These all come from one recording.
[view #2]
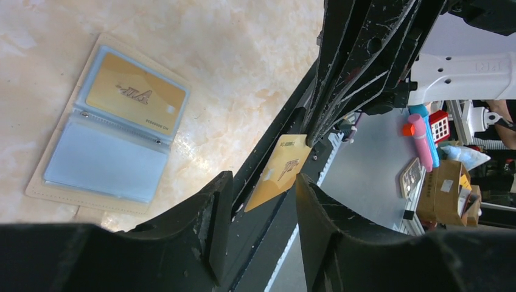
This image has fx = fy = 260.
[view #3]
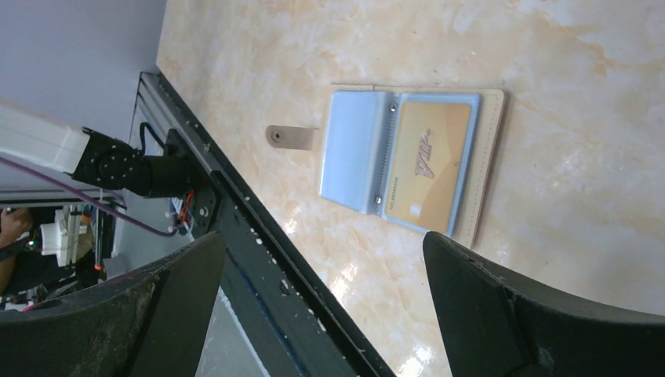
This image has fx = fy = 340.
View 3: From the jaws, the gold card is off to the right as seen in the photo.
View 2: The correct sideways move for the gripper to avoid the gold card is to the right.
